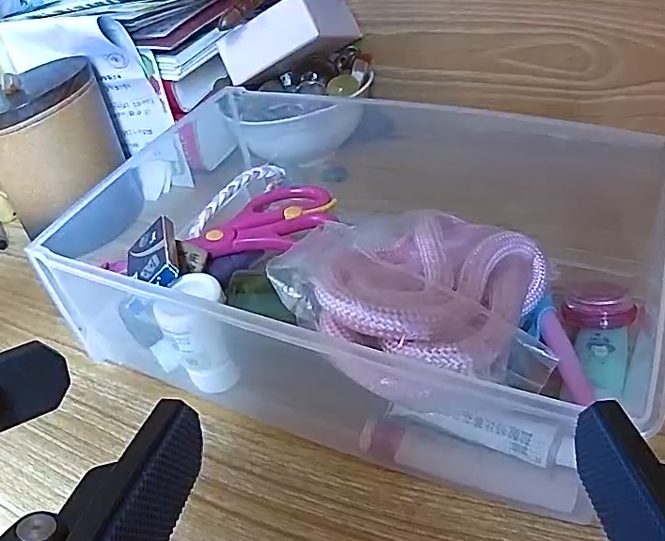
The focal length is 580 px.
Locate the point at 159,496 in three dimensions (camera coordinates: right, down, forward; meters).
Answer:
(-0.031, 0.039, 0.093)

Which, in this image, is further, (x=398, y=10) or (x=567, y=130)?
(x=398, y=10)

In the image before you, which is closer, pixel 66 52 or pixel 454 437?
pixel 454 437

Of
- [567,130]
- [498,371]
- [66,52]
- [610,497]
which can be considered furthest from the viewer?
[66,52]

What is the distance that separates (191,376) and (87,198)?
10.1 cm

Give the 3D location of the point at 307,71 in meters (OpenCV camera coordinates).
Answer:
(-0.019, -0.133, 0.375)

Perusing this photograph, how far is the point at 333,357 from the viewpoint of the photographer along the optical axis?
17.1cm

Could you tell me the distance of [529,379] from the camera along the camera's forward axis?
0.173 meters

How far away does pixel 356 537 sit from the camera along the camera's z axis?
19.7 centimetres

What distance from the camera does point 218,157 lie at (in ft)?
1.135

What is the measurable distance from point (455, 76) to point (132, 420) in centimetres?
30.4

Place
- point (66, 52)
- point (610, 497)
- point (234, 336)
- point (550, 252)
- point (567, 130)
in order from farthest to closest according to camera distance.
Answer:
1. point (66, 52)
2. point (550, 252)
3. point (567, 130)
4. point (234, 336)
5. point (610, 497)

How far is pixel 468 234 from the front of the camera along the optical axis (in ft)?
0.773

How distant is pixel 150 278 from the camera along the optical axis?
9.20 inches

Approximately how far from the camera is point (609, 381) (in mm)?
212

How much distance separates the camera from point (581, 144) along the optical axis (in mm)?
248

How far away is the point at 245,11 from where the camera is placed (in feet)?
1.093

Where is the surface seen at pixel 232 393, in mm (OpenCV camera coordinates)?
(-42, 51, 236)

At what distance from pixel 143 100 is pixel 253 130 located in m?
0.088

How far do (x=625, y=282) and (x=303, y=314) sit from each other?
0.557 ft

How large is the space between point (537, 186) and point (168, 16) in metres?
0.256

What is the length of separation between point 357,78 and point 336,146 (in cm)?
6.4

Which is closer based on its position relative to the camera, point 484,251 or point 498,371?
point 498,371
